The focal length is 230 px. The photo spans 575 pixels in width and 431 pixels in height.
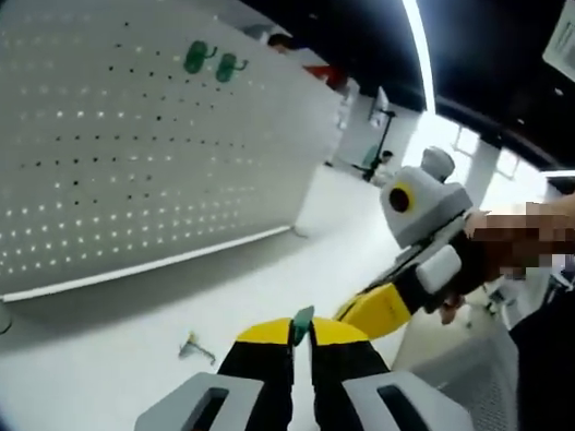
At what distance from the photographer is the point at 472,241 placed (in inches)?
5.48

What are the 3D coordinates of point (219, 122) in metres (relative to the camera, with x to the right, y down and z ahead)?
(-0.099, -0.133, 0.307)

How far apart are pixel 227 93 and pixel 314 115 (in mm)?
238

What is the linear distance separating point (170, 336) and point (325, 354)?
0.249 m

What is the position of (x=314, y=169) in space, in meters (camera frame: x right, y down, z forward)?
(0.070, -0.117, 0.585)

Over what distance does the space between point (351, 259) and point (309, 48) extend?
425.6cm

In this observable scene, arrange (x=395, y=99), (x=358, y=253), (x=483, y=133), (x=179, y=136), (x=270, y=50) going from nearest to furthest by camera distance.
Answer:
(x=179, y=136), (x=270, y=50), (x=358, y=253), (x=483, y=133), (x=395, y=99)

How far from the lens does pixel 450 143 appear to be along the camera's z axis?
13.300 ft

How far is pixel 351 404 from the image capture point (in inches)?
1.79

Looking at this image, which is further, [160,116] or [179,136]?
[179,136]

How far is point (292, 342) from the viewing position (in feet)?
0.292

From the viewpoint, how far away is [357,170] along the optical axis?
7.237ft

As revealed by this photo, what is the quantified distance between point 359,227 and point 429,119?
5.109 m

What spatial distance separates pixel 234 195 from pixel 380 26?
345.7 cm

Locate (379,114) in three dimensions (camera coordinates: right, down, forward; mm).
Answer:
(877, -977, 1959)

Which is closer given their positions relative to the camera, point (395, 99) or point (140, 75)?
point (140, 75)

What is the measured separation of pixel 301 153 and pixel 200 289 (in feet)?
1.155

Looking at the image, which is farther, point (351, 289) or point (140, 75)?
point (351, 289)

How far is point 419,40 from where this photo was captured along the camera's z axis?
1778 mm

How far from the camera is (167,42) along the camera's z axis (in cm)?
18.3

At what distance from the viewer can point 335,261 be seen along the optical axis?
0.538m

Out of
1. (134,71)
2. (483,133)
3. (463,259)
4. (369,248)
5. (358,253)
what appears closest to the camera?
(463,259)

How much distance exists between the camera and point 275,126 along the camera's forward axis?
399 millimetres
